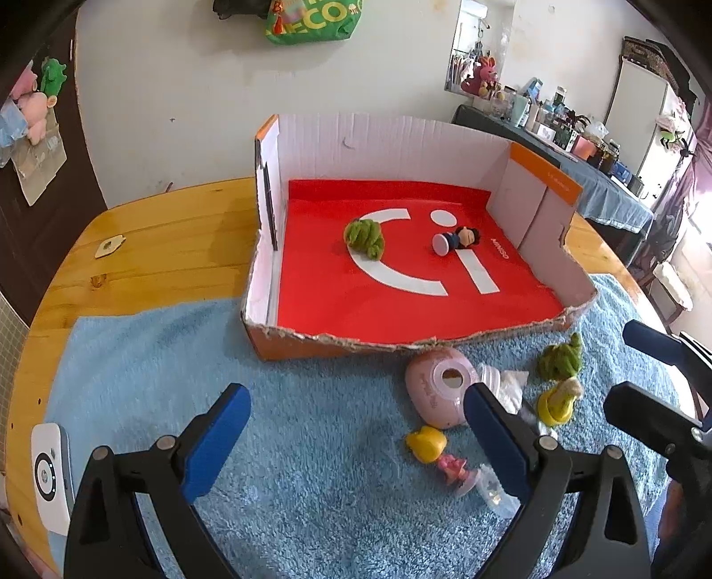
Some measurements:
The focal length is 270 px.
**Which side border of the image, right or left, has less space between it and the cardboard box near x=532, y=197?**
Right.

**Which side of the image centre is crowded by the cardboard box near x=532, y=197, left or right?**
Right.

